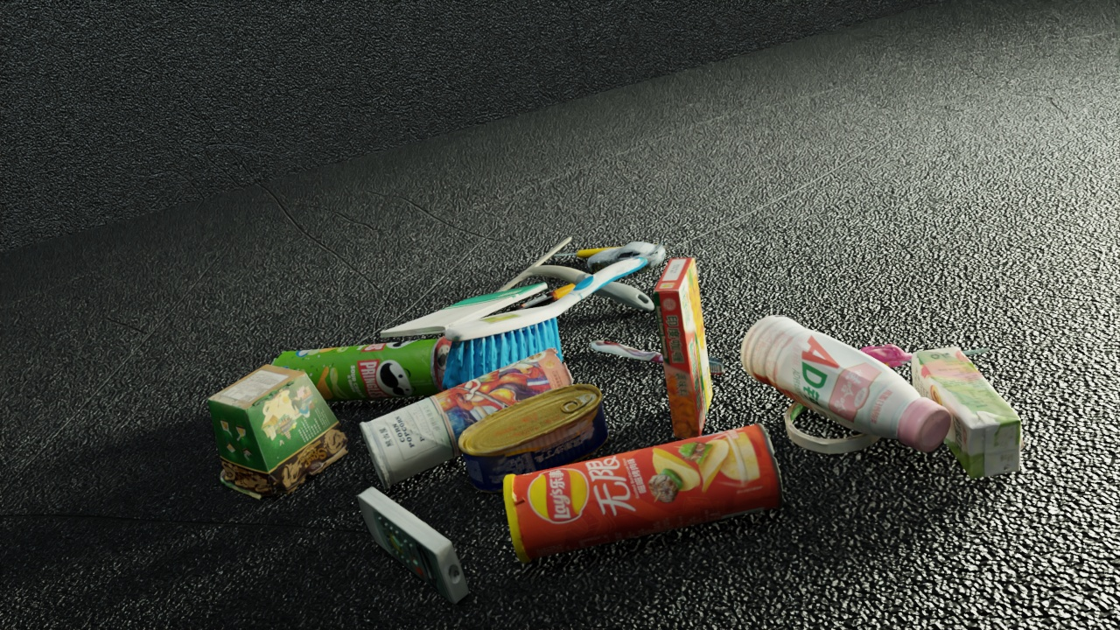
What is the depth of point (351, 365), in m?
0.950
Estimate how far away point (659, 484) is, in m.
0.613
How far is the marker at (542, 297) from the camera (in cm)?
114.2
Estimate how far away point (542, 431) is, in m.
0.757
